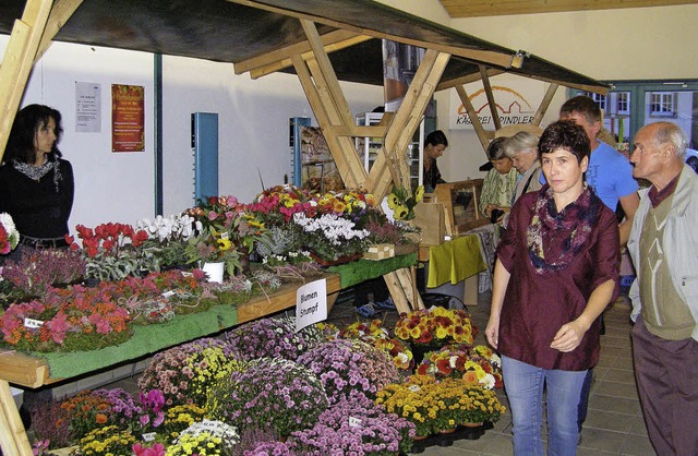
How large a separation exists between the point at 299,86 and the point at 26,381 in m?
5.60

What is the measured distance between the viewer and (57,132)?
15.8 feet

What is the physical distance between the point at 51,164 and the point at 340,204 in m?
1.89

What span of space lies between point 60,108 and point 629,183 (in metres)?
3.73

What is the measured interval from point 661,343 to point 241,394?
202cm

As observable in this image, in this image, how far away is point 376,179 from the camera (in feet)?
21.5

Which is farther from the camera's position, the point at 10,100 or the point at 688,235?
the point at 688,235

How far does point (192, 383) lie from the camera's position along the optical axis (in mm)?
4355

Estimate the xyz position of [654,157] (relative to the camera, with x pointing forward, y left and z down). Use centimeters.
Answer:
(388, -144, -33)

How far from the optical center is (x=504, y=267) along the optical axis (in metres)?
3.51

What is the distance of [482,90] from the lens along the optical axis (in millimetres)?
13141

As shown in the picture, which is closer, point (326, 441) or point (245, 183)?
point (326, 441)

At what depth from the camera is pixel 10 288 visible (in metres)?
3.67

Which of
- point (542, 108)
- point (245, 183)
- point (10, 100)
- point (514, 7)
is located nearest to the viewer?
point (10, 100)

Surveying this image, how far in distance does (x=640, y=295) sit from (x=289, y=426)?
1825mm

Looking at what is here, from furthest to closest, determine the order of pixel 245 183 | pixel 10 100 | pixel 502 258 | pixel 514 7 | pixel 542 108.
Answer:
pixel 514 7, pixel 542 108, pixel 245 183, pixel 502 258, pixel 10 100

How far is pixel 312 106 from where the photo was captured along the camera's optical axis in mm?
6766

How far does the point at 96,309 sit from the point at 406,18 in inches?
110

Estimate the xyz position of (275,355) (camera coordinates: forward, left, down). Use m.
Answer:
(4.82, 0.43, 0.75)

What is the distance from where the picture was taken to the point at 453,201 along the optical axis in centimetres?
861

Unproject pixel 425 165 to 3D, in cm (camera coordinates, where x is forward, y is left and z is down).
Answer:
(945, -88, -72)

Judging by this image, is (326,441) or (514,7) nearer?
(326,441)

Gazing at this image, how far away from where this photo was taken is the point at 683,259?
12.3ft
